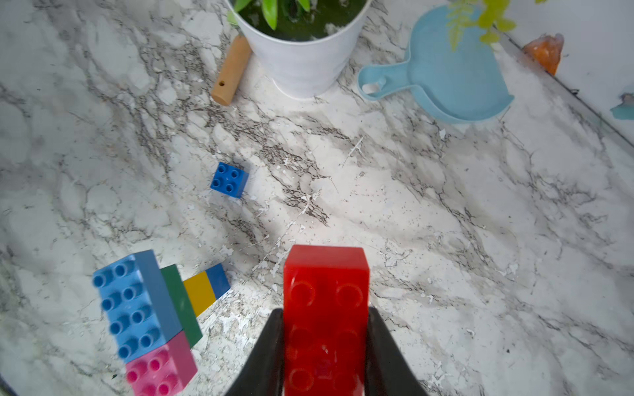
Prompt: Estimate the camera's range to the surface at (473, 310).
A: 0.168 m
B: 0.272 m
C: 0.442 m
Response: B

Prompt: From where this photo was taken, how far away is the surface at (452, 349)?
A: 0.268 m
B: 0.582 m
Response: A

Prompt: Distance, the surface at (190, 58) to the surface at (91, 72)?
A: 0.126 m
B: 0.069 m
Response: A

